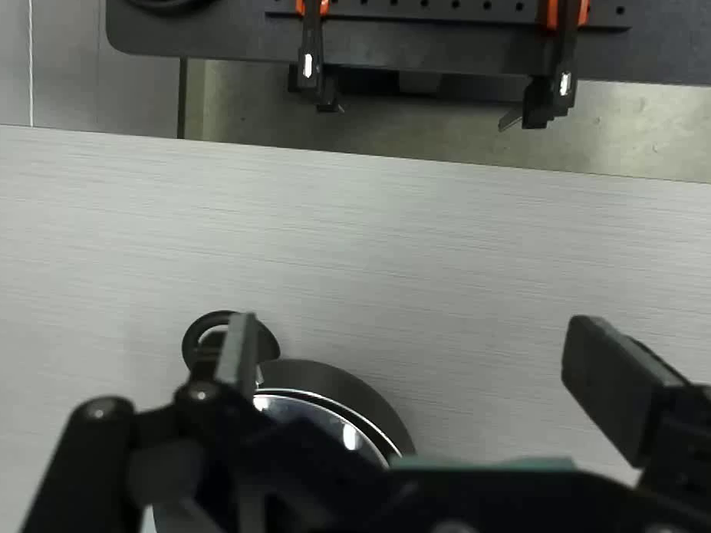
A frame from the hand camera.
Depth check: which is nearer the camera, the surface at (659, 97) or the pot at (340, 386)?
Answer: The nearer one is the pot at (340, 386).
Depth check: which is nearer the camera, the surface at (238, 362) or the surface at (114, 442)?
Answer: The nearer one is the surface at (114, 442).
Depth check: which is nearer the camera, the surface at (390, 41) or the surface at (294, 476)?
Answer: The nearer one is the surface at (294, 476).
Estimate the real-world distance between the surface at (550, 44) and the pot at (340, 386). Answer in cm. Round it.
Answer: approx 35 cm
Is the surface at (687, 233) nearer than 30 cm to the camera or not? Answer yes or no.
Answer: no
